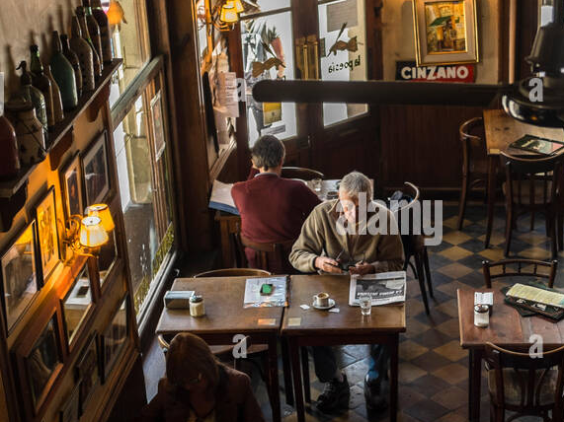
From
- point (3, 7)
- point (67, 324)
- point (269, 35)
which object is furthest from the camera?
point (269, 35)

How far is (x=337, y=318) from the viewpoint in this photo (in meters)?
7.42

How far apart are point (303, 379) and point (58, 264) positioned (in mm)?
3305

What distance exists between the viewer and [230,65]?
32.4 feet

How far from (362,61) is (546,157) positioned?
2.27 metres

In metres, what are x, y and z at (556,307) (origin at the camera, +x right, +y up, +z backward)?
(1.79, -0.63, -7.38)

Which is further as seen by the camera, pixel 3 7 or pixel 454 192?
pixel 454 192

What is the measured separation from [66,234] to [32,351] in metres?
0.81

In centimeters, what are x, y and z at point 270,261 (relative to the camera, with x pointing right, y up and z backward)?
(-9, -38, -869)

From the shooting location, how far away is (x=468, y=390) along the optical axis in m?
8.11

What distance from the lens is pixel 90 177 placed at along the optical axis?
250 inches

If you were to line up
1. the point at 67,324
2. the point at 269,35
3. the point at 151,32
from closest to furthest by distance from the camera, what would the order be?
the point at 67,324 → the point at 151,32 → the point at 269,35

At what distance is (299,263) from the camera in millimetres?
8210

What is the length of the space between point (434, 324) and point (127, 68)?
128 inches

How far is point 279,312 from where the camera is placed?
24.8ft

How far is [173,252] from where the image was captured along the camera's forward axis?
918cm

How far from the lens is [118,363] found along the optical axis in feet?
22.5

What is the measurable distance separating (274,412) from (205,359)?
164 cm

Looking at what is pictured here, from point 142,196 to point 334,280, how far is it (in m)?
1.52

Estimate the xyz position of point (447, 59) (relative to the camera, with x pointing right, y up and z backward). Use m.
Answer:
(1.67, 1.53, -11.58)

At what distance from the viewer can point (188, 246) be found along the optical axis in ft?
30.9

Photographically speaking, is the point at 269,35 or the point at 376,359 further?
the point at 269,35

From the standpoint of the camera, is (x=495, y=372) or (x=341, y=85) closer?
(x=341, y=85)
